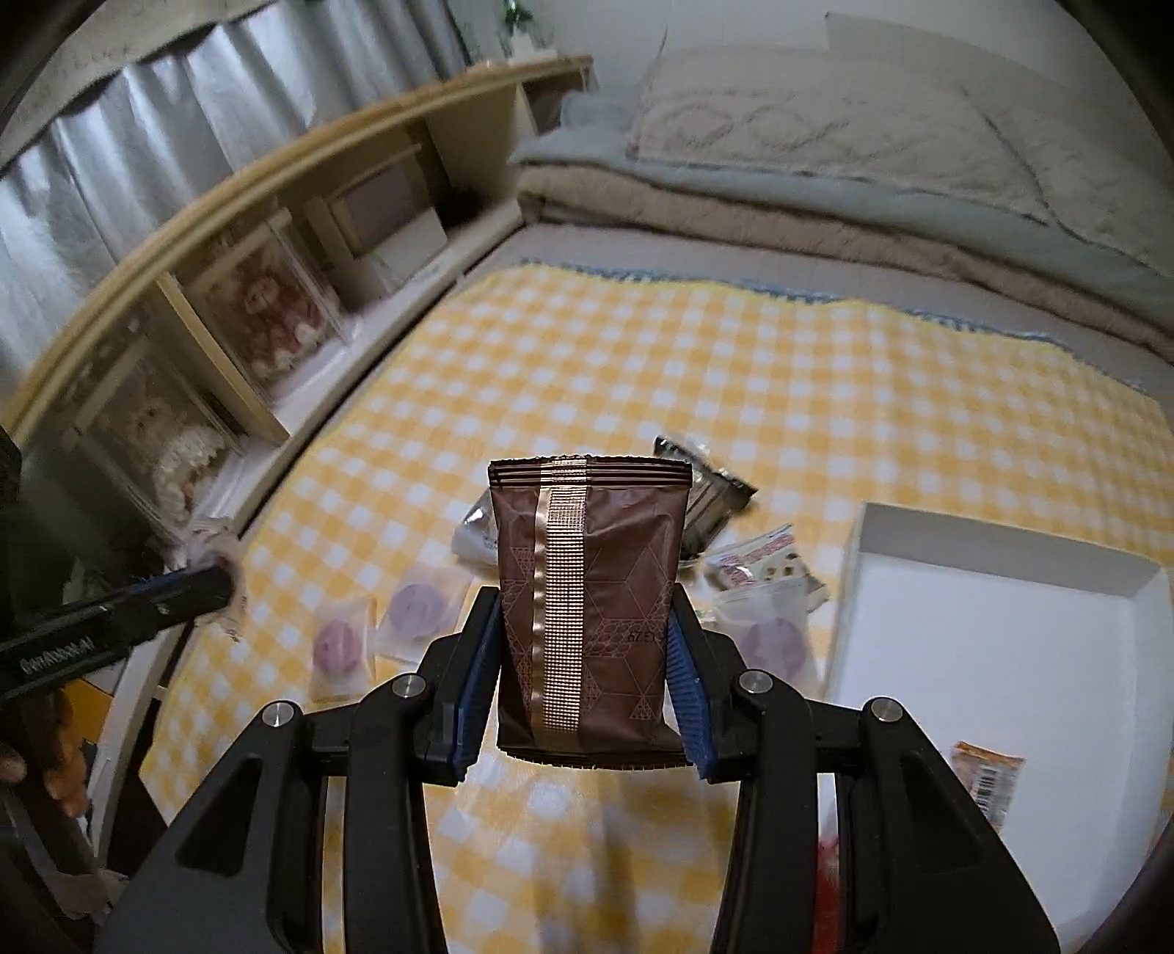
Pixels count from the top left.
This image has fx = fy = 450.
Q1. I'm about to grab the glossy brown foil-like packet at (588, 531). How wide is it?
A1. About 3.9 cm.

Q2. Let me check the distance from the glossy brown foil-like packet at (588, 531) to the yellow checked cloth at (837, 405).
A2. About 32.1 cm.

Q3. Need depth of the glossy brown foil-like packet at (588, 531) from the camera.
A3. About 10.0 cm.

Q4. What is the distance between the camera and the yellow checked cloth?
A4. About 32.7 cm.

